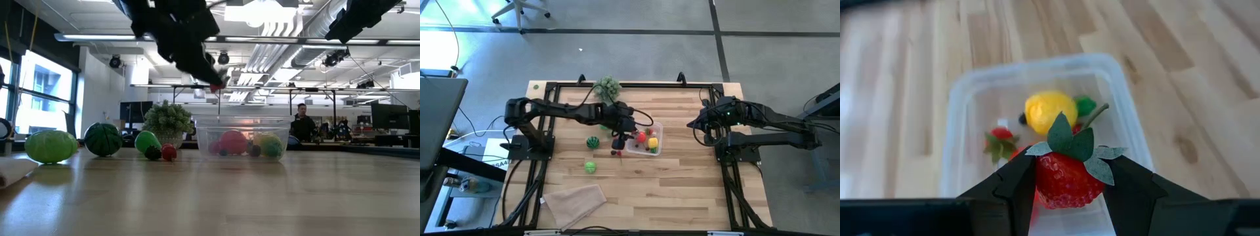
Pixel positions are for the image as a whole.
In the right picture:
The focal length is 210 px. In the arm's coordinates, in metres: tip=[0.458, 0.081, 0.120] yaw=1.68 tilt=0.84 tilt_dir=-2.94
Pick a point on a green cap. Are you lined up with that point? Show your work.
Green cap: pixel (1070, 139)
Where the gripper would land, going straight down: (1071, 156)
Gap right in the picture ≈ 0.000 m
Gap up in the picture ≈ 0.002 m
Picture right, in the arm's axes = (cos(yaw), sin(yaw)) = (cos(1.68), sin(1.68)) = (-0.109, 0.994)
Picture up, in the arm's axes = (-sin(yaw), cos(yaw)) = (-0.994, -0.109)
Move = gap right × picture right + gap up × picture up = 0.000 × (-0.109, 0.994) + 0.002 × (-0.994, -0.109) = (-0.002, 0.000) m
Goal = tip + move = (0.458, 0.081) + (-0.002, 0.000) = (0.456, 0.081) m
Distance to move = √((-0.002)² + 0.000²) = 0.002 m
Lined up (within 0.02 m)? 0.002 < 0.02, so yes
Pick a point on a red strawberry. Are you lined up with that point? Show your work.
Red strawberry: pixel (1066, 182)
Where the gripper would land, going straight down: (1071, 156)
Gap right in the picture ≈ -0.002 m
Gap up in the picture ≈ -0.016 m
Picture right, in the arm's axes = (cos(yaw), sin(yaw)) = (cos(1.68), sin(1.68)) = (-0.109, 0.994)
Picture up, in the arm's axes = (-sin(yaw), cos(yaw)) = (-0.994, -0.109)
Move = gap right × picture right + gap up × picture up = -0.002 × (-0.109, 0.994) + (-0.016) × (-0.994, -0.109) = (0.016, 0.000) m
Goal = tip + move = (0.458, 0.081) + (0.016, 0.000) = (0.474, 0.081) m
Distance to move = √(0.016² + 0.000²) = 0.016 m
Lined up (within 0.02 m)? 0.016 < 0.02, so yes
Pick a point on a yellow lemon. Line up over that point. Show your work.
Yellow lemon: pixel (1051, 110)
Where the gripper would land, going straight down: (1071, 156)
Gap right in the picture ≈ -0.019 m
Gap up in the picture ≈ 0.075 m
Picture right, in the arm's axes = (cos(yaw), sin(yaw)) = (cos(1.68), sin(1.68)) = (-0.109, 0.994)
Picture up, in the arm's axes = (-sin(yaw), cos(yaw)) = (-0.994, -0.109)
Move = gap right × picture right + gap up × picture up = -0.019 × (-0.109, 0.994) + 0.075 × (-0.994, -0.109) = (-0.072, -0.027) m
Goal = tip + move = (0.458, 0.081) + (-0.072, -0.027) = (0.386, 0.054) m
Distance to move = √((-0.072)² + (-0.027)²) = 0.077 m
Lined up already (within 0.02 m)? 0.077 ≥ 0.02, so no
